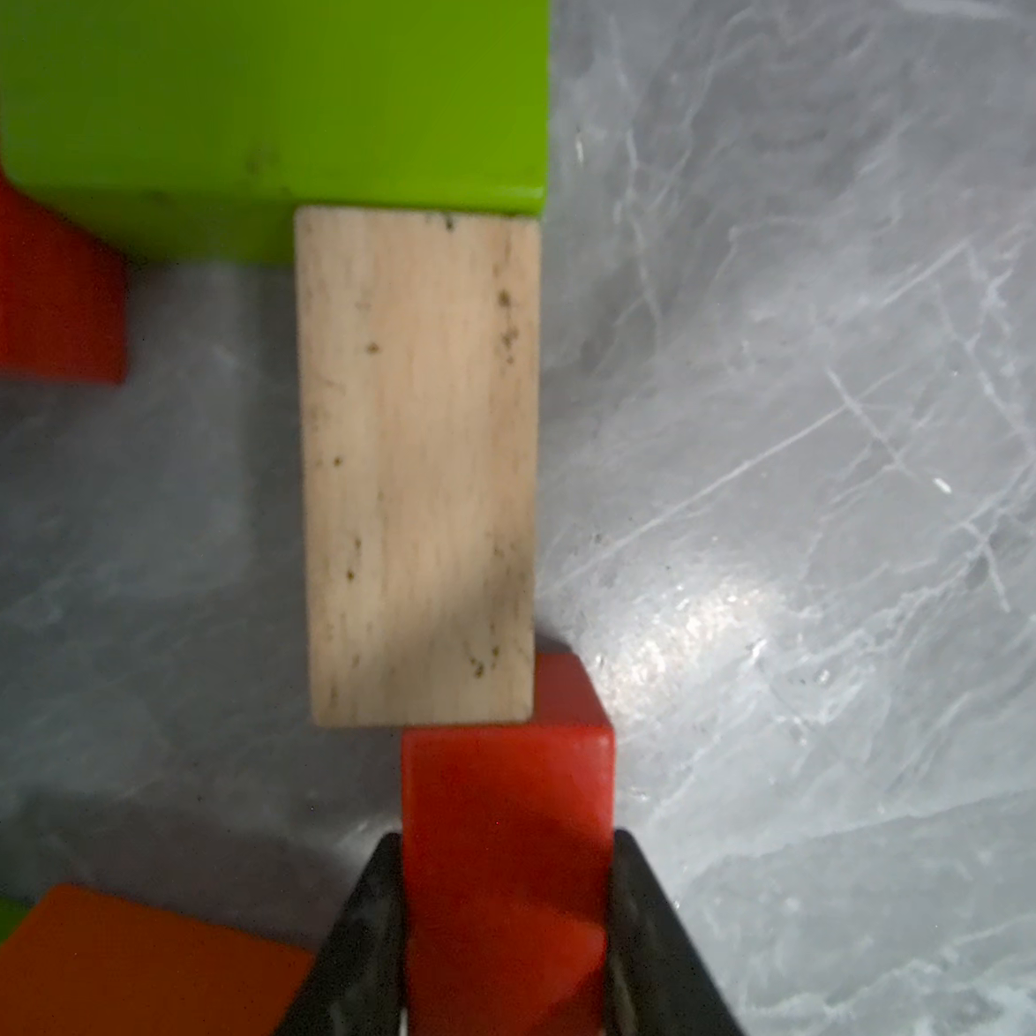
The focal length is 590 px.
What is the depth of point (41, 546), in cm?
9.7
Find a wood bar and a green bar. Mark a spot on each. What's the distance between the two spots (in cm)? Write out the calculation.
Wood bar: pixel (421, 469), depth ≈ 7.3 cm
Green bar: pixel (271, 102), depth ≈ 6.6 cm
Offset in the image plane ≈ 4.1 cm
Depth offset = 7.3 - 6.6 = 0.7 cm
Distance = √(offset in the image plane² + depth offset²) = √(4.1² + 0.7²) = 4.2 cm
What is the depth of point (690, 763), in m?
0.11
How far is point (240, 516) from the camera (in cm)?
9.9
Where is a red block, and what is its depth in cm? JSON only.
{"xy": [508, 781], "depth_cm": 7.9}
